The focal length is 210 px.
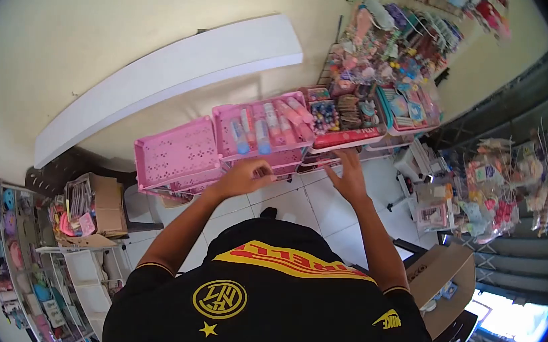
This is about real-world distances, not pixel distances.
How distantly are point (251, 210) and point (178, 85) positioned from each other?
1.06 metres

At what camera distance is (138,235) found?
1357 mm

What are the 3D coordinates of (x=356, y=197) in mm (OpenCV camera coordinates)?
(209, 67, 488)

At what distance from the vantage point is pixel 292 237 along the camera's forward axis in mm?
718

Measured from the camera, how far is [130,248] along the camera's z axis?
1279 mm

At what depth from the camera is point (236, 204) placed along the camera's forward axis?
1365mm

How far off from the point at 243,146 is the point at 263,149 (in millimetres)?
58

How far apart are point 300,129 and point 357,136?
0.34m

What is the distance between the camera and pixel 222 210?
134.2 cm

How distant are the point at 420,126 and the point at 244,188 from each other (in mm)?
884

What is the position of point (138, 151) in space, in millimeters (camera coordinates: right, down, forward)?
(-474, -69, 607)

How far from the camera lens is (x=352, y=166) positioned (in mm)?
505

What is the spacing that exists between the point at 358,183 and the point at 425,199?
0.68 meters

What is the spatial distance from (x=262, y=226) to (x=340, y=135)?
46.6cm

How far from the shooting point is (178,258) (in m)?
0.36

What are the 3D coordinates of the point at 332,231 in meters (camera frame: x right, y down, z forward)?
(0.415, 0.426, 1.376)

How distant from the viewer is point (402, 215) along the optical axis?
1.36 meters

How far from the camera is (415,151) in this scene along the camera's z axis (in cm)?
121.2
